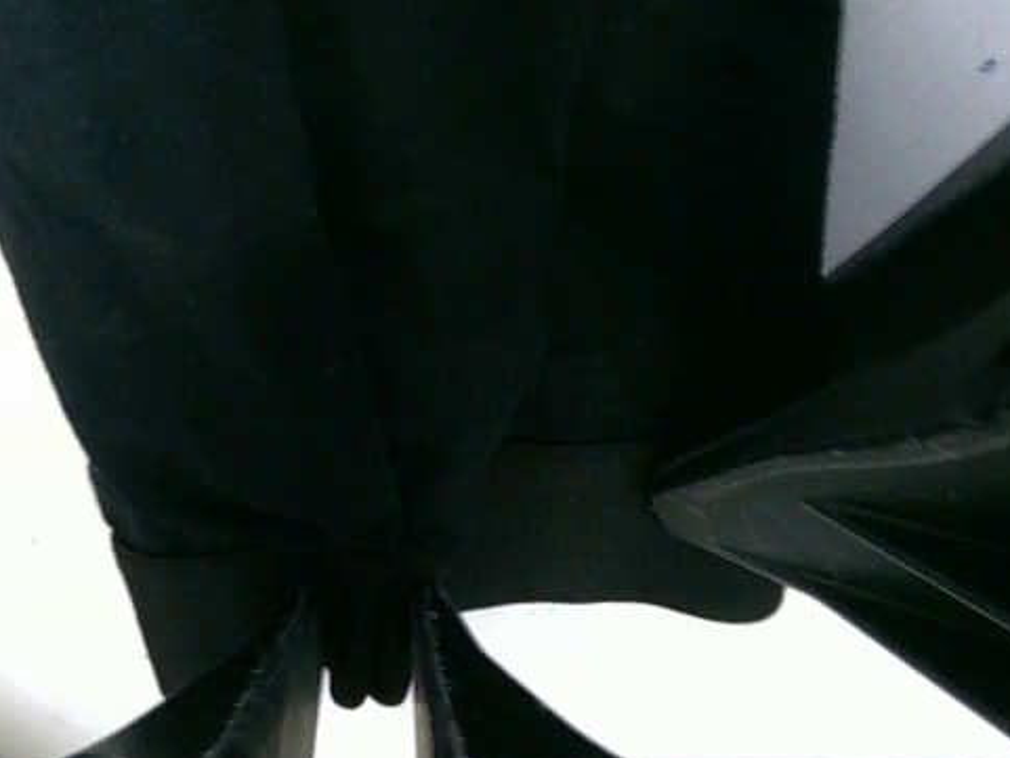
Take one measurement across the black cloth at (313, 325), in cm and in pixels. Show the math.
Real span ≈ 11.8 cm
Edge pixels: (32, 325), (822, 325)
Span in the image = 822 - 32 = 790 px
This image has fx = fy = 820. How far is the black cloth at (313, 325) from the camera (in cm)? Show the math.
Depth = focal length · real span / span in the image = 820 · 11.8 / 790 = 12.2 cm
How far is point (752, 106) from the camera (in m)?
0.118
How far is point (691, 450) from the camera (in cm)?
13.1
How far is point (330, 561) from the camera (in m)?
0.128
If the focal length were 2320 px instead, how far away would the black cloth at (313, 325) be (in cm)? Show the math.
Depth = focal length · real span / span in the image = 2320 · 11.8 / 790 = 34.7 cm
